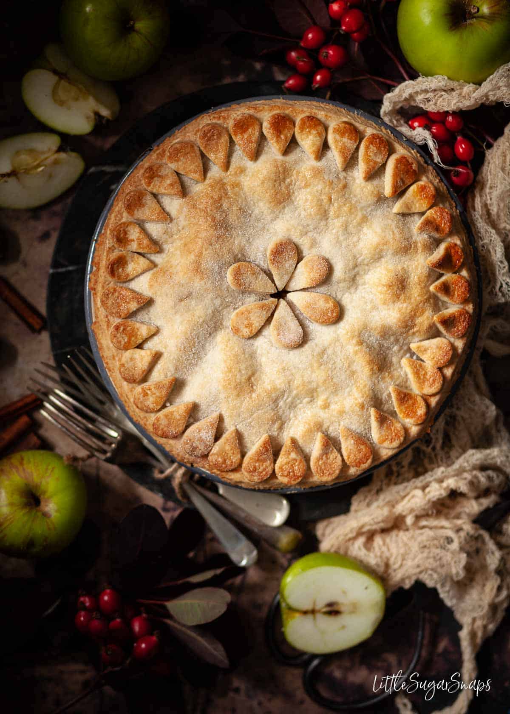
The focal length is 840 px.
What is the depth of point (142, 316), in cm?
51.8
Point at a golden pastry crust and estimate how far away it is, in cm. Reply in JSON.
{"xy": [324, 282], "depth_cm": 52.4}
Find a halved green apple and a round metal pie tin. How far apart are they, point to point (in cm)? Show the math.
Halved green apple: at (329, 603), depth ≈ 59.1 cm
Round metal pie tin: at (356, 114), depth ≈ 54.1 cm
Offset across the image ≈ 33.1 cm
Depth offset = 59.1 − 54.1 = 5.0 cm
Total distance = √(offset across the image² + depth offset²) = √(33.1² + 5.0²) = 33.5 cm
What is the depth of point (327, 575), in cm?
58.5
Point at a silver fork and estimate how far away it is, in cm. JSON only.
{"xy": [108, 433], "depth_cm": 58.0}
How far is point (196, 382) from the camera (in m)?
0.52
